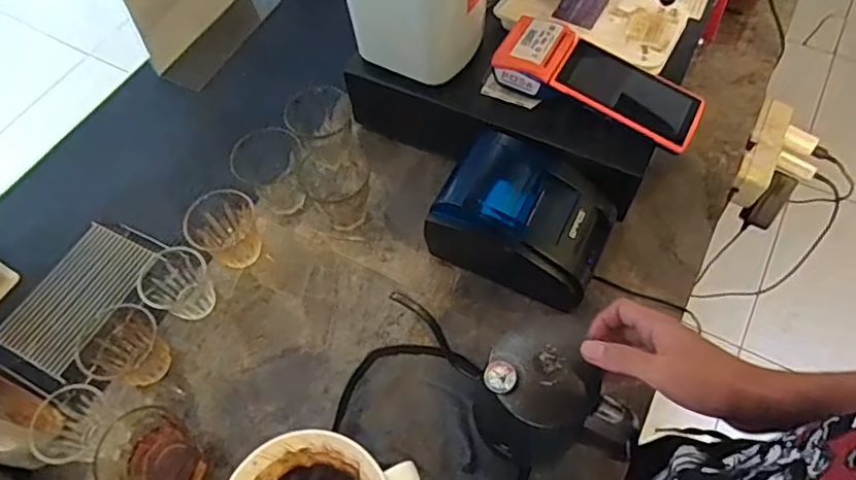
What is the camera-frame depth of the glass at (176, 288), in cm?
62.4
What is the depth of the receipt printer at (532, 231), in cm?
62.5
